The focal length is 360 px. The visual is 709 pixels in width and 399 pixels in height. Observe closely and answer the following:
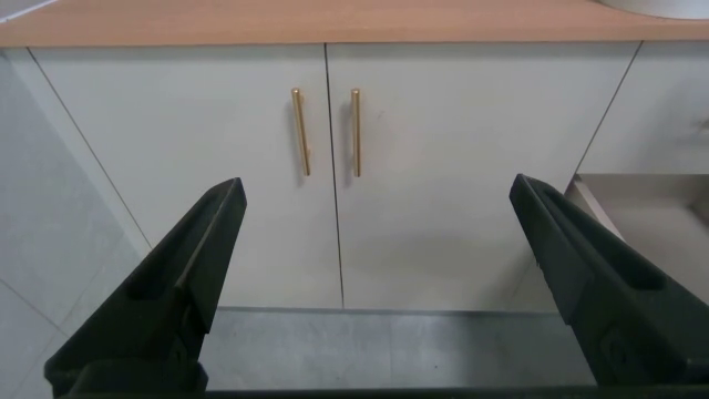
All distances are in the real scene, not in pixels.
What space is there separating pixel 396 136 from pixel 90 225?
56.5 centimetres

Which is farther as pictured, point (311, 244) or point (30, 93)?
point (311, 244)

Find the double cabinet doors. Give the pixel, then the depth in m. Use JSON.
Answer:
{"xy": [331, 166], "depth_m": 0.604}

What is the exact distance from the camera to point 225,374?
91.7 centimetres

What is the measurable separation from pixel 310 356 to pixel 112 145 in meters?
0.681

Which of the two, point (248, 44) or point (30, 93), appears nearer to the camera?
point (248, 44)

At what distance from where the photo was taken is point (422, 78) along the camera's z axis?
0.491m

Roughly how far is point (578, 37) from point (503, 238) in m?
0.393

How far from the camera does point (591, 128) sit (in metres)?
0.540

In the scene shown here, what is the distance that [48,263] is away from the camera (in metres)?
0.563

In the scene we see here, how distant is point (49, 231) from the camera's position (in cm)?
56.2

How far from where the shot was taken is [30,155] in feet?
1.726

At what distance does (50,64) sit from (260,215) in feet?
1.245

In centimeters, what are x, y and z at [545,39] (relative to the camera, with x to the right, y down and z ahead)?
(24.0, -20.7, 44.4)

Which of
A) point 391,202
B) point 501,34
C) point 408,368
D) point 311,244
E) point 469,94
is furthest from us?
point 408,368

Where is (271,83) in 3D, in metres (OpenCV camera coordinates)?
(-0.113, -0.169, 0.501)

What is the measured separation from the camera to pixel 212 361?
937mm

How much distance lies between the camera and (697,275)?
67.1 centimetres
